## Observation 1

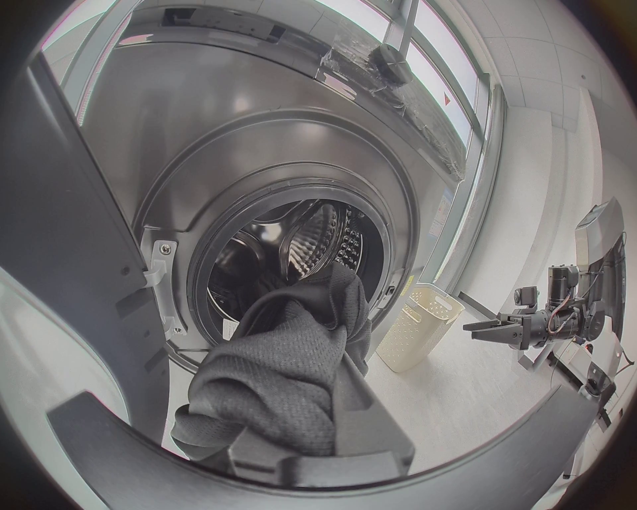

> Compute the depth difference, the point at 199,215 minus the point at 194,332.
Depth difference is -4.4 centimeters.
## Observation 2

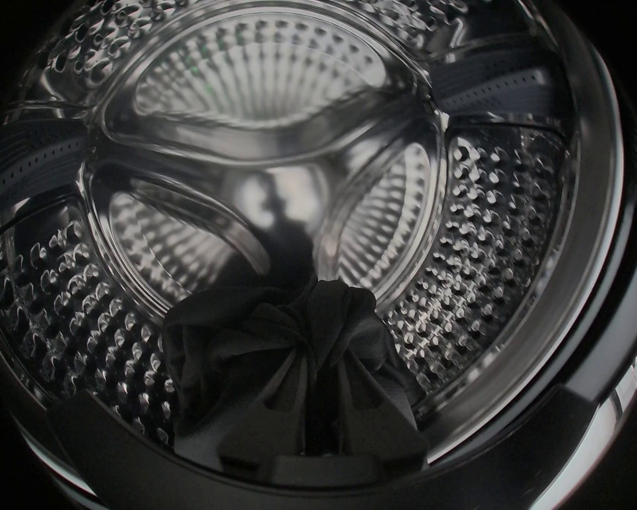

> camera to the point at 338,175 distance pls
About 17.0 centimeters from the camera.
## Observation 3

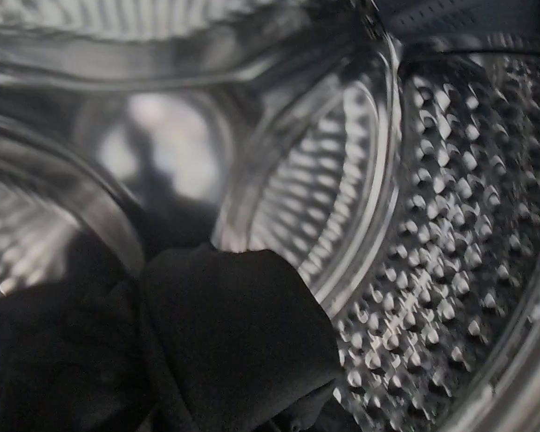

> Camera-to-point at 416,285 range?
Roughly 24.4 centimeters from the viewpoint.
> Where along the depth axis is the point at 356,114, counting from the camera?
I'd say 26.0 centimeters.
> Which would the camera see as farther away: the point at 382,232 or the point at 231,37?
The point at 382,232 is more distant.
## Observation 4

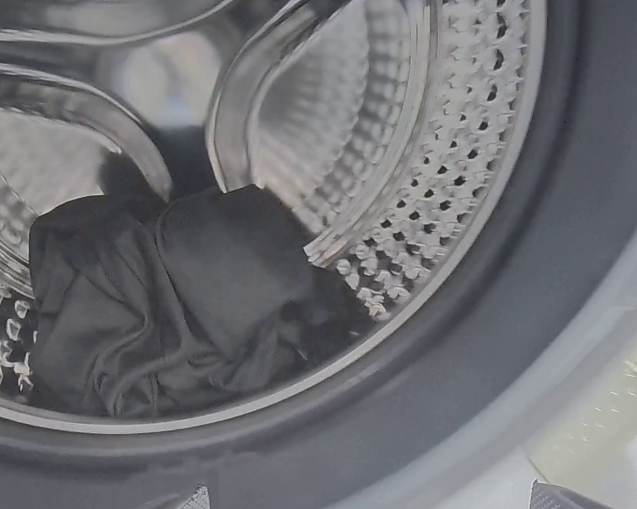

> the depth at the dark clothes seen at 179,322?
The depth is 18.7 centimeters.
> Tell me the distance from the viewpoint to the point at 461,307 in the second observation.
I'd estimate 20.1 centimeters.
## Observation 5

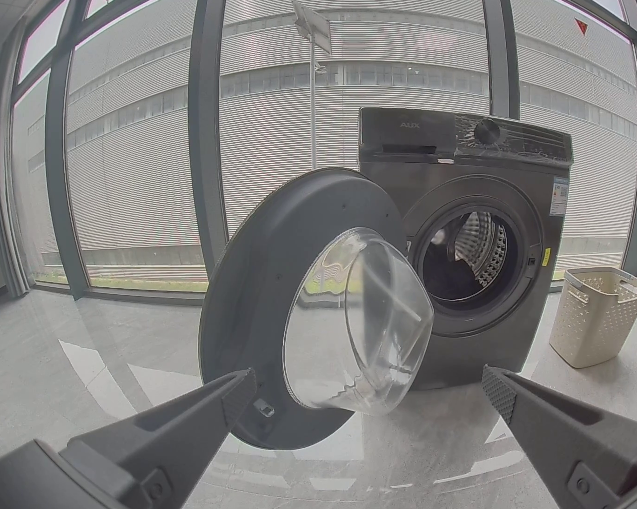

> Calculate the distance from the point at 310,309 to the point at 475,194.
The distance is about 46.4 centimeters.
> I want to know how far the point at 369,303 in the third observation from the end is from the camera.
Looks like 27.3 centimeters.
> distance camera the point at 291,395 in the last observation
Looks like 28.0 centimeters.
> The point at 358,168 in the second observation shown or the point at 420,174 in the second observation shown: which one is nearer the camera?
Looks like the point at 358,168 in the second observation shown.
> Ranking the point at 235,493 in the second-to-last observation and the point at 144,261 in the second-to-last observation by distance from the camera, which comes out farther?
Looks like the point at 144,261 in the second-to-last observation.
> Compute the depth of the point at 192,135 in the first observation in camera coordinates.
Its depth is about 10.3 centimeters.
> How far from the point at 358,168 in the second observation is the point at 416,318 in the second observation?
About 24.9 centimeters apart.
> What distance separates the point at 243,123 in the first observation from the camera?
Approximately 11.7 centimeters.
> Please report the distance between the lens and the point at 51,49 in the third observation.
I'd estimate 8.8 centimeters.
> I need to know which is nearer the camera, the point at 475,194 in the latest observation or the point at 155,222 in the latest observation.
Looks like the point at 475,194 in the latest observation.
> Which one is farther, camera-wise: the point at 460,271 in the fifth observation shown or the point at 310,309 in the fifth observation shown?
The point at 460,271 in the fifth observation shown is farther.
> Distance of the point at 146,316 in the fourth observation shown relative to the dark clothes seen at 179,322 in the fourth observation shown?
It's about 2.0 centimeters.
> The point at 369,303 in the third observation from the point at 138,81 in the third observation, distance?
That's roughly 30.4 centimeters.
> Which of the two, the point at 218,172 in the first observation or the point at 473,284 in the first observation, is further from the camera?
I'd go with the point at 473,284 in the first observation.
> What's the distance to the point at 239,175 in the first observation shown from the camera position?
Close to 13.9 centimeters.
